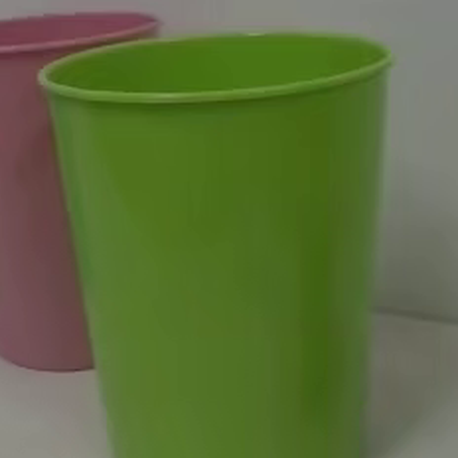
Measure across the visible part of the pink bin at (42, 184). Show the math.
True size ≈ 26.3 cm
Opposite edges: (35, 17), (51, 370)
Apparent size = sqrt((51 - 35)^2 + (370 - 17)^2) = 353 px
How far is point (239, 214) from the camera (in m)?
0.31
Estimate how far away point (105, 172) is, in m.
0.32
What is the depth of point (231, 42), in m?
0.43
